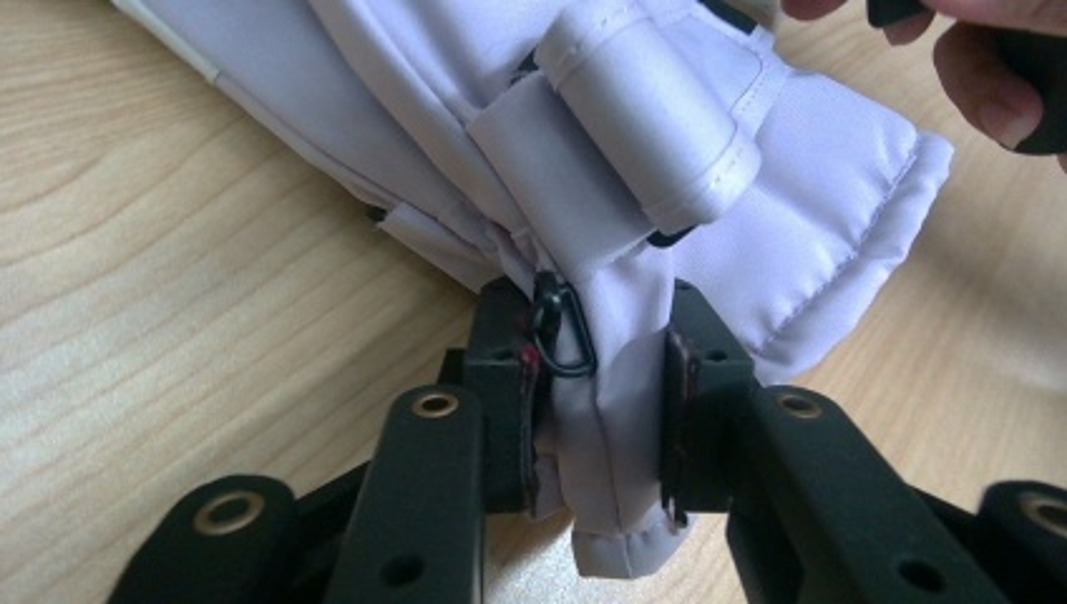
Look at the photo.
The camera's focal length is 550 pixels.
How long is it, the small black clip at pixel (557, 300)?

~17 millimeters.

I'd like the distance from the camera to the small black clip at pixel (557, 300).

~83 millimeters.

